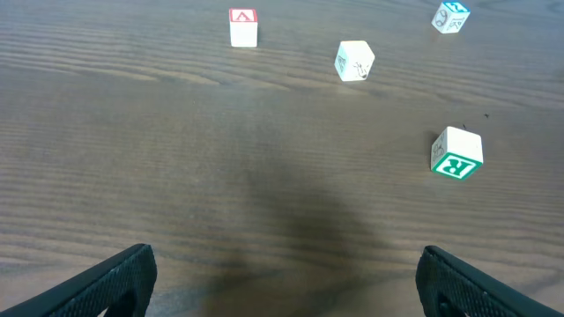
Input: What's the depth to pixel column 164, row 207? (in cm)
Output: 21.0
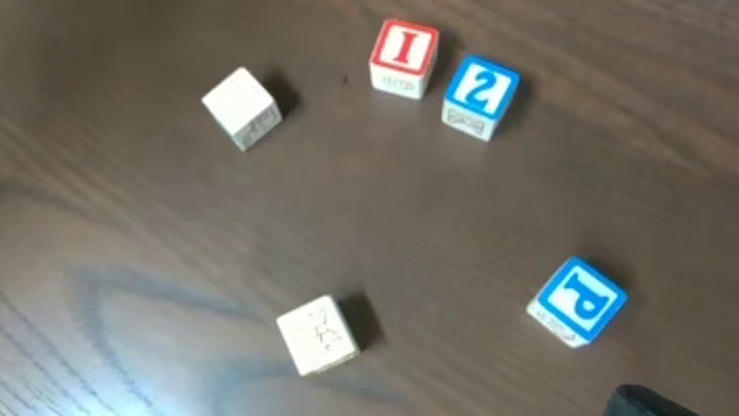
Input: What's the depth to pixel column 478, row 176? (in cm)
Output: 38.3
